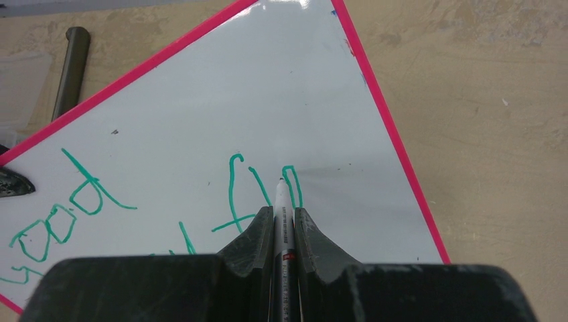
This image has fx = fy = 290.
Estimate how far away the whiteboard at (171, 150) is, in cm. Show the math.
Real size ≈ 25.4 cm
Edge pixels: (12, 169), (394, 125)
Size in pixels = √((394 - 12)² + (169 - 125)²) = 385 px
Distance = focal length · real size / size in pixels = 290 · 25.4 / 385 = 19.1 cm
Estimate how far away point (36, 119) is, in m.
0.452
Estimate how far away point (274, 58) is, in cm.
16.8
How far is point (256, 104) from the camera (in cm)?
17.9
